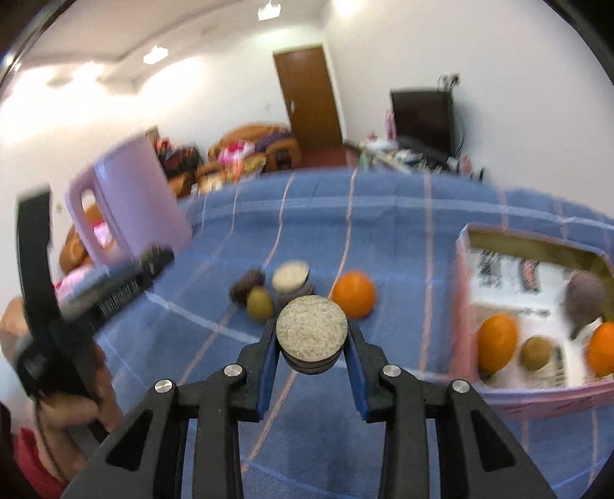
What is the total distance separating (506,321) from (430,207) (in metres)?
0.15

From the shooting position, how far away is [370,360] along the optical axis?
0.08 m

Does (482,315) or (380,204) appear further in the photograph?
(380,204)

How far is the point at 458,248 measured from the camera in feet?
0.56

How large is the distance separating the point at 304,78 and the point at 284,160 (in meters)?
1.81

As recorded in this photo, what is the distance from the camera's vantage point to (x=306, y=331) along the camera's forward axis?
0.10 meters

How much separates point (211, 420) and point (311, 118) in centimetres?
440.7

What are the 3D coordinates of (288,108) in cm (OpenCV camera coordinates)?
(-36.7, -270.0, 343.4)

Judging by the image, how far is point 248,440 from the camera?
4.81 inches

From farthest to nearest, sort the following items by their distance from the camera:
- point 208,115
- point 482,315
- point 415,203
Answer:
1. point 208,115
2. point 415,203
3. point 482,315

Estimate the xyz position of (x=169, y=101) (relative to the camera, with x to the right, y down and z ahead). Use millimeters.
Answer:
(-2511, -2924, 2902)

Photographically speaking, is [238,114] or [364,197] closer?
[364,197]

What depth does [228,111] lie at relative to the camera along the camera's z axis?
326.9 centimetres

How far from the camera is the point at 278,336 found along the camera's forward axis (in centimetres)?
10.2

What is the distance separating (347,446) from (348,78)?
3810mm

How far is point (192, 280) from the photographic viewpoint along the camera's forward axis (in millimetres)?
280

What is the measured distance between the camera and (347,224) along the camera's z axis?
0.849 feet
